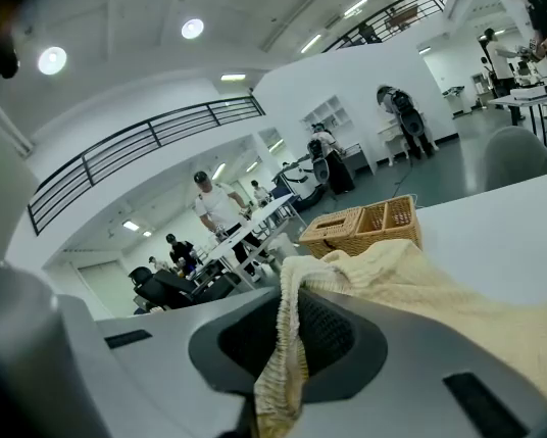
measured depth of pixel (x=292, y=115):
3.57 m.
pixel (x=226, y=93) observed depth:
4.85 m.
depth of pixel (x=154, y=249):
5.69 m.
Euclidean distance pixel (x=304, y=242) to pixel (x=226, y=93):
6.86 m.
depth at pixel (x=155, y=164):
2.50 m.
